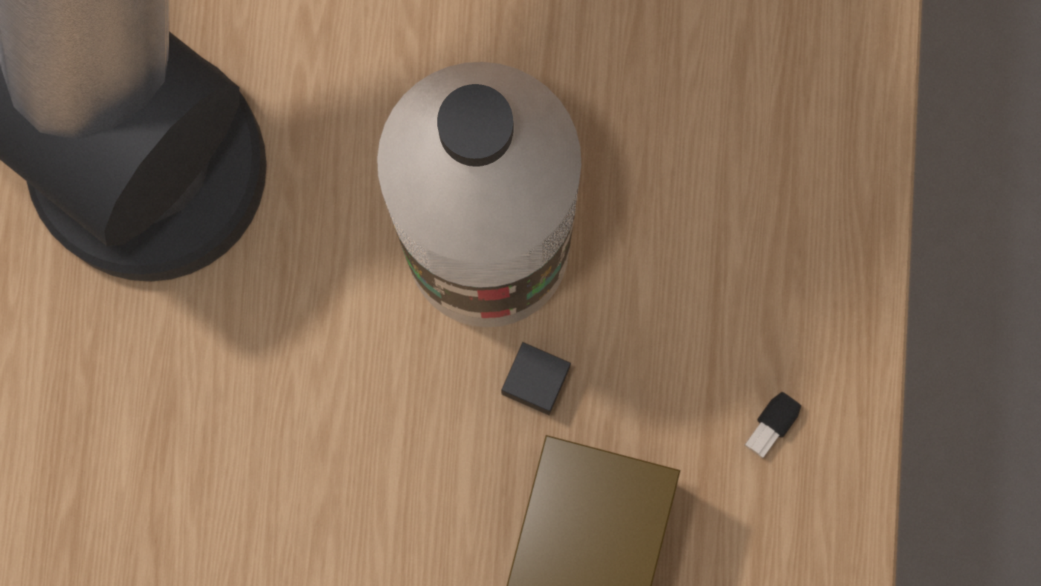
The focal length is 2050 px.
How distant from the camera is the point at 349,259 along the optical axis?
111.3cm

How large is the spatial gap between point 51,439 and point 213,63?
0.730ft

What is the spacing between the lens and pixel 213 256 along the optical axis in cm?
109.8

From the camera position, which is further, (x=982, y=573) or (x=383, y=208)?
(x=982, y=573)

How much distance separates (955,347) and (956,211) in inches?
4.74

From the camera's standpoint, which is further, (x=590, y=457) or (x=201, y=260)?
(x=201, y=260)

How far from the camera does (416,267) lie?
3.254ft

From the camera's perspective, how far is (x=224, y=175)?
1084 millimetres

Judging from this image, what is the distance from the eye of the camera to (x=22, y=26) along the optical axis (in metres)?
0.82

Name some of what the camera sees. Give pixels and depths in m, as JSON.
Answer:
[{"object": "block", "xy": [535, 378], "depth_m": 1.076}]

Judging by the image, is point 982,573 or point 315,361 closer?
point 315,361

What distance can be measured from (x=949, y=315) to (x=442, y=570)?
823 millimetres

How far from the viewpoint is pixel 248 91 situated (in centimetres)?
112.6

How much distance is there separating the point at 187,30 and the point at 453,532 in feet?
1.02

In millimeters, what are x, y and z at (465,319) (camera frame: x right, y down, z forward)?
(-29, 14, 1087)

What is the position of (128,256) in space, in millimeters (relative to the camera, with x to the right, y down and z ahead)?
(-206, -19, 1078)

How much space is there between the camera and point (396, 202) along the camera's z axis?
2.868 feet

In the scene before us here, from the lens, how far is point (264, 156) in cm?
110.9
